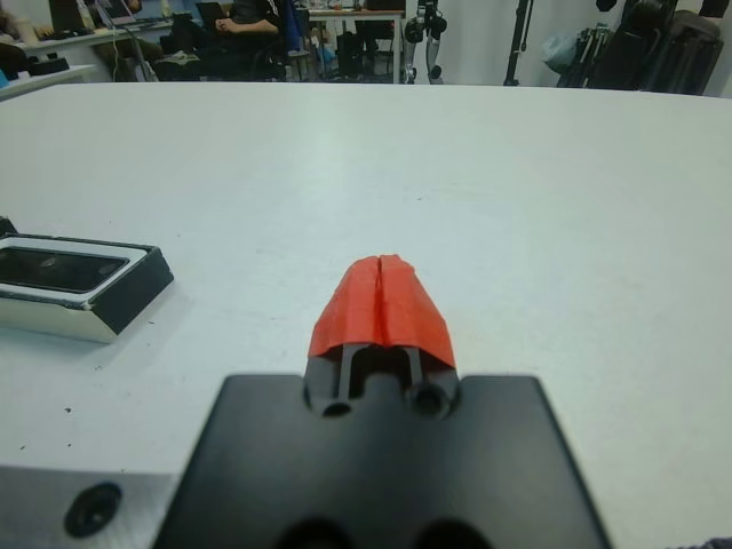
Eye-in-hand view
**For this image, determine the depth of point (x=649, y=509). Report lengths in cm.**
9.7 centimeters

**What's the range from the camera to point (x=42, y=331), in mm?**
156 millimeters

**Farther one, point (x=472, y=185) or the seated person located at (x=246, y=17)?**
the seated person located at (x=246, y=17)

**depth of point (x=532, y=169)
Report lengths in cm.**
30.8 centimeters

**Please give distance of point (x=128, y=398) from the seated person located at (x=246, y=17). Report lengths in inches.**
102.8 inches

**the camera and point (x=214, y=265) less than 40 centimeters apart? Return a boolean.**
true

